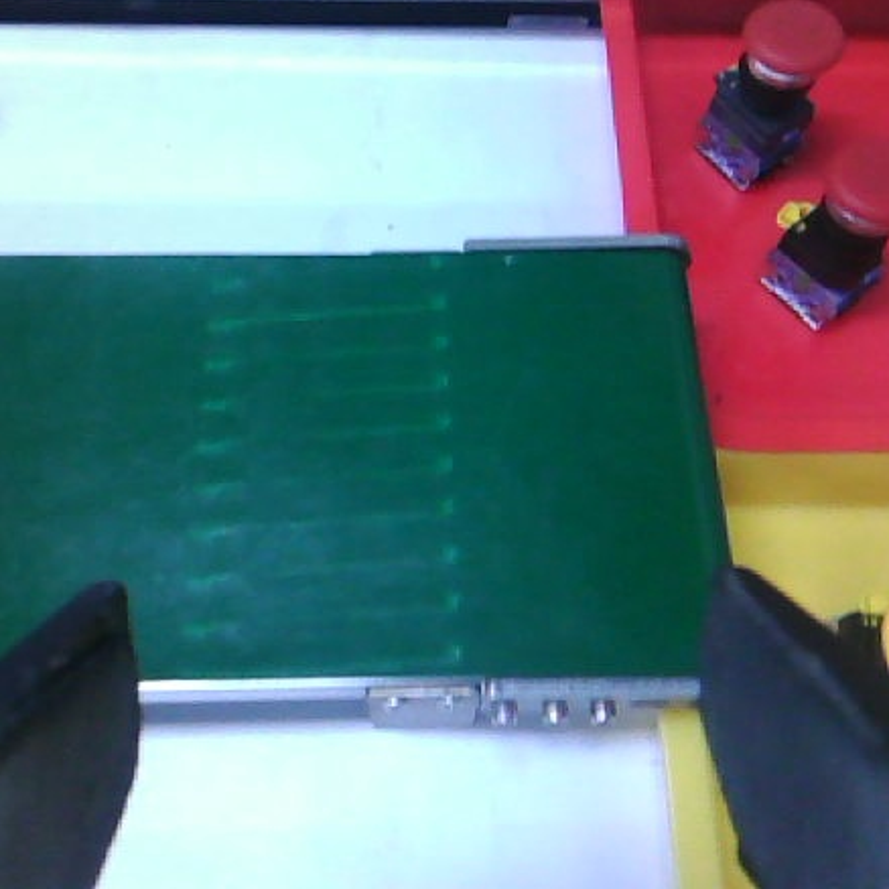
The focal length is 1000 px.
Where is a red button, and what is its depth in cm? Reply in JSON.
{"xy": [792, 35], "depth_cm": 39.0}
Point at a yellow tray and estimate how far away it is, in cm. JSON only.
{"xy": [847, 528], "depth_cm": 37.5}
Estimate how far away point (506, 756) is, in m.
0.341
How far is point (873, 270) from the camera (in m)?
0.390
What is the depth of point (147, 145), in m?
0.457
